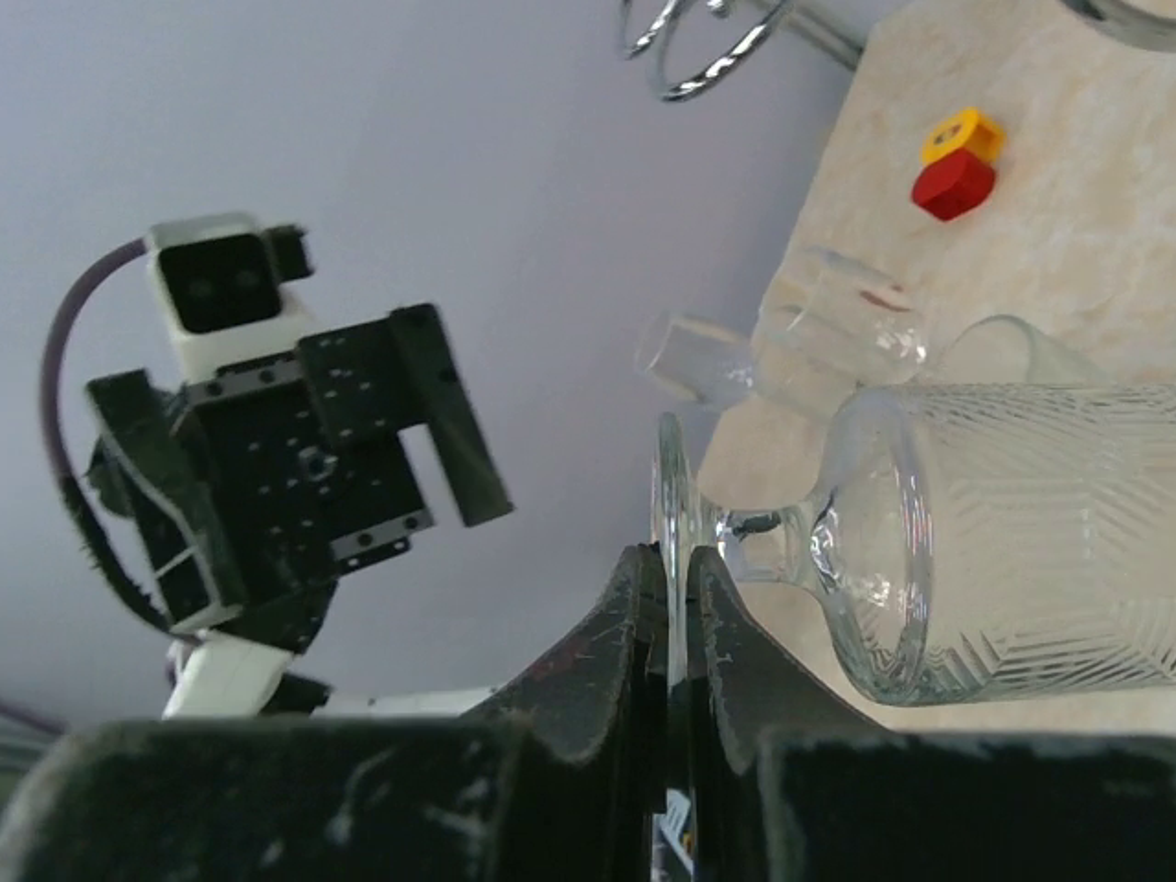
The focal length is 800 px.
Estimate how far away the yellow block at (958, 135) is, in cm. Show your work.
Actual size: about 6.1 cm
Opposite edges: (928, 135), (1004, 135)
Apparent size = 1004 - 928 = 76 px
Depth = focal length * actual size / apparent size = 800 * 6.1 / 76 = 64.2 cm
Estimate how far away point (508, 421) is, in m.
0.87
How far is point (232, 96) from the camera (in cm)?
73.6
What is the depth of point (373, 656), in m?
0.84
